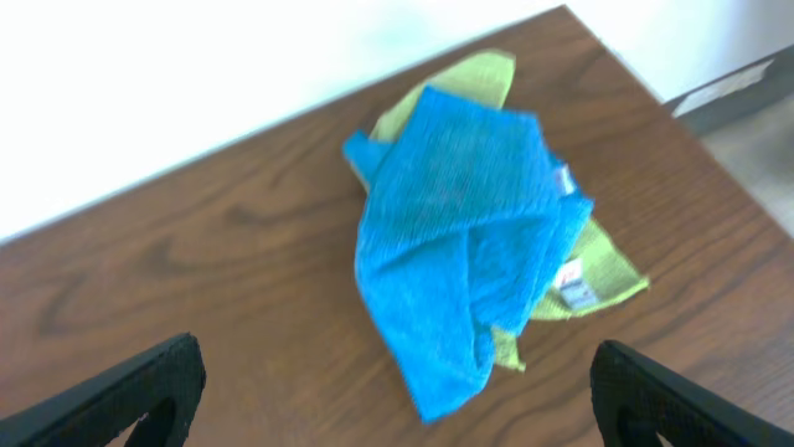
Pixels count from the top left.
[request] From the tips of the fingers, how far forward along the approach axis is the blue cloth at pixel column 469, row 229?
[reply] 7.0 inches
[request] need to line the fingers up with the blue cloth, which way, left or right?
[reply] Right
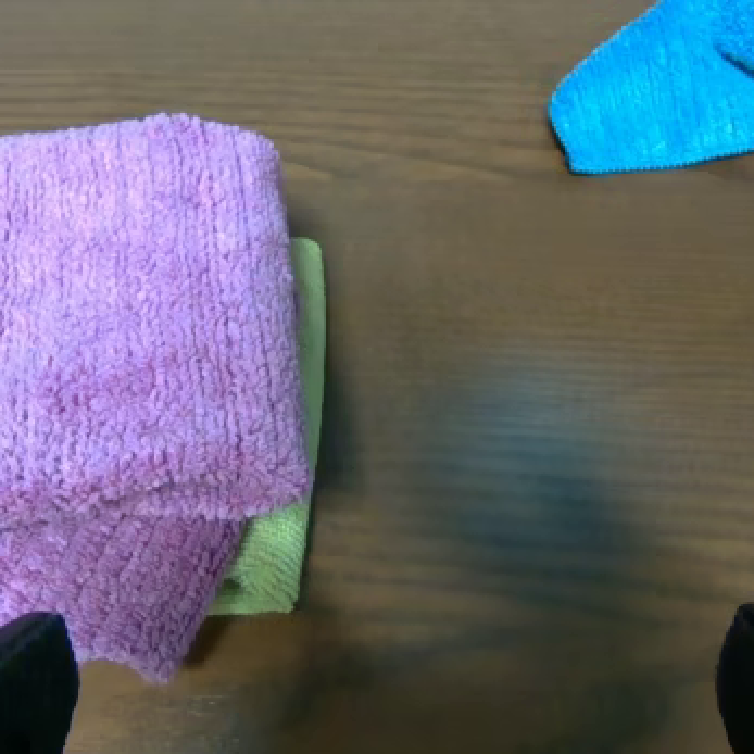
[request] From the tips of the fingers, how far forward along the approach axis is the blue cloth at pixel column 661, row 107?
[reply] 9.5 inches
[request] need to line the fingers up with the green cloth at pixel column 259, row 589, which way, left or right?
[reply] Left
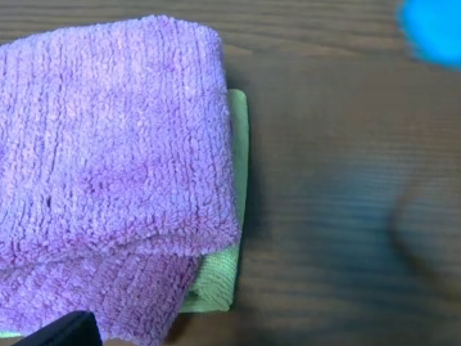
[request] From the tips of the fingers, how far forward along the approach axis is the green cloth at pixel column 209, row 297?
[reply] 2.9 inches
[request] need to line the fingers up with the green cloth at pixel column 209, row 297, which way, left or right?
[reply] Left
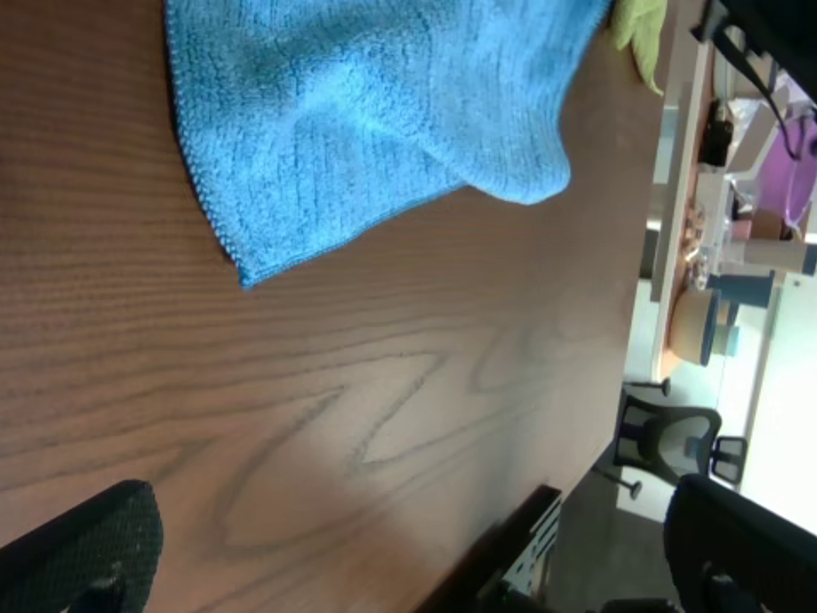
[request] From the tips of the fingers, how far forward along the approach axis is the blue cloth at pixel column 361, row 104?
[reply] 7.7 inches
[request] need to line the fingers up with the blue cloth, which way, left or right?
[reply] Left
